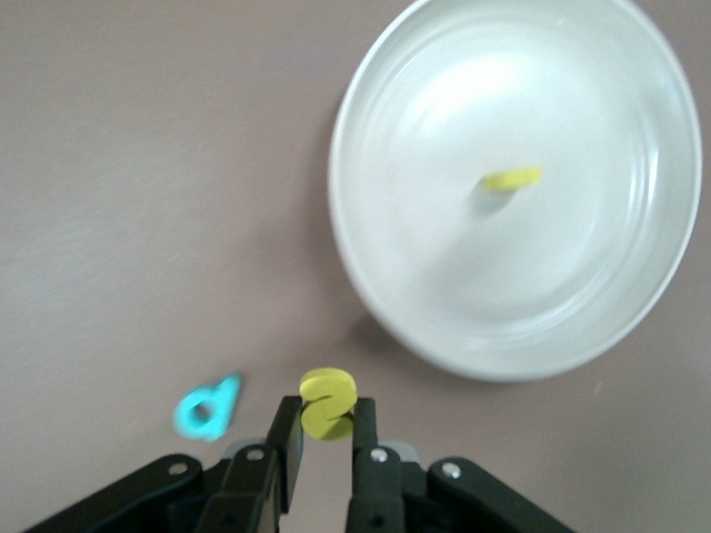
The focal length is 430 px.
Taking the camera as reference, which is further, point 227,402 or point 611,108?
point 611,108

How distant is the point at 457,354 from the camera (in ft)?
0.733

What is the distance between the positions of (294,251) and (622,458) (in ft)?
0.787

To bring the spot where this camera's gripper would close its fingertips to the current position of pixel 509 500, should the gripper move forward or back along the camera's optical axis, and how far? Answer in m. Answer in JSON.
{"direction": "back", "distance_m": 0.065}

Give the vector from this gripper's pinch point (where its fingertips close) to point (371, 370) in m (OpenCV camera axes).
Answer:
(0.018, -0.005, 0.068)

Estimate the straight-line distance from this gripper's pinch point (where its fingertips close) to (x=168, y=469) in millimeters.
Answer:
68

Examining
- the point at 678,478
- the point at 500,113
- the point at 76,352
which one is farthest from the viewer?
the point at 678,478

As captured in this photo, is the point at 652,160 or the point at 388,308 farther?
the point at 652,160

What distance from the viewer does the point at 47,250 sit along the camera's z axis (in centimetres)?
19.9

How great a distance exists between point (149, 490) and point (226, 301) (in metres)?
0.120

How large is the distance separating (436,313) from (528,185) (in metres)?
0.086

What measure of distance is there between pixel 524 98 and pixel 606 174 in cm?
6.4

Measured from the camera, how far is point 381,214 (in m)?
0.218

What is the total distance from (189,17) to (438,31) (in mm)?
119

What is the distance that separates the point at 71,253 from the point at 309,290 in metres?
0.113

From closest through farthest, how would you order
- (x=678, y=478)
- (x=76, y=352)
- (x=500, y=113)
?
(x=76, y=352) → (x=500, y=113) → (x=678, y=478)

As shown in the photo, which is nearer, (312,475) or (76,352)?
(76,352)

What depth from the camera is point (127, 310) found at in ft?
0.681

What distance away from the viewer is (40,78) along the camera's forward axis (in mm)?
192

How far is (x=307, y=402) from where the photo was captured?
152 millimetres

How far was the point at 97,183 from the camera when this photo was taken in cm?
20.0

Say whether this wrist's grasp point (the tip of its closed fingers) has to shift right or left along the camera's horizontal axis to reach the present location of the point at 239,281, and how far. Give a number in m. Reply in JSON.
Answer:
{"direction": "left", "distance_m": 0.049}

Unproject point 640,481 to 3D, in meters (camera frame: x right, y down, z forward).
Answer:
(0.179, 0.136, 0.270)

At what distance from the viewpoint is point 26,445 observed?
205mm

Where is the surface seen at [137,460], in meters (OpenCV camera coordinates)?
(-0.112, 0.097, 0.215)

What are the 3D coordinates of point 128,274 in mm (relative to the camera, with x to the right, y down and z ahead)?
(-111, 3, 206)

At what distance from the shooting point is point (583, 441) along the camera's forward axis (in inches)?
10.25
